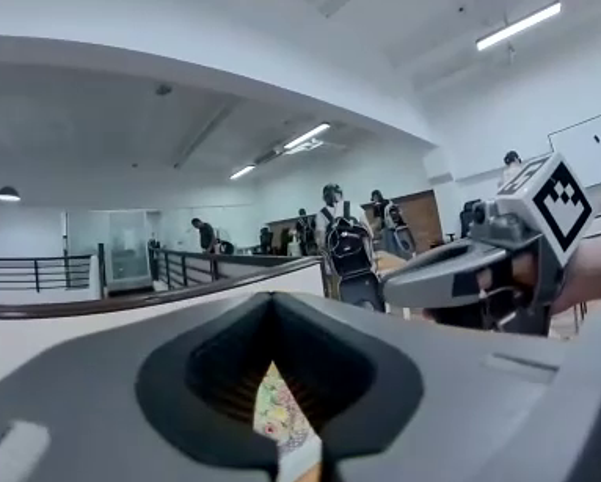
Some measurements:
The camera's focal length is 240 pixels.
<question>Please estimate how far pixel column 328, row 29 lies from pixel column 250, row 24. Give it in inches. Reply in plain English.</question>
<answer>Straight-line distance, pixel column 328, row 29 to pixel column 250, row 24: 47.9 inches.</answer>
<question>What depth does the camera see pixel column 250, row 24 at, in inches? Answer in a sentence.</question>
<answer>Pixel column 250, row 24 has a depth from the camera of 48.1 inches.</answer>
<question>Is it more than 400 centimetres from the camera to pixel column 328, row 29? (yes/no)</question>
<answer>no</answer>
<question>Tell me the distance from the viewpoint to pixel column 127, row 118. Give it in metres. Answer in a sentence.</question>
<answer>Along the camera's viewing axis, pixel column 127, row 118 is 3.016 metres out.</answer>
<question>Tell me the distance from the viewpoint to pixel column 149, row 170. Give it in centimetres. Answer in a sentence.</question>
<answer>The estimated depth of pixel column 149, row 170 from the camera is 485.2 centimetres.</answer>
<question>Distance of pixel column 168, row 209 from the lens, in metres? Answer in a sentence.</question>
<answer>The range from the camera to pixel column 168, row 209 is 5.070 metres.</answer>
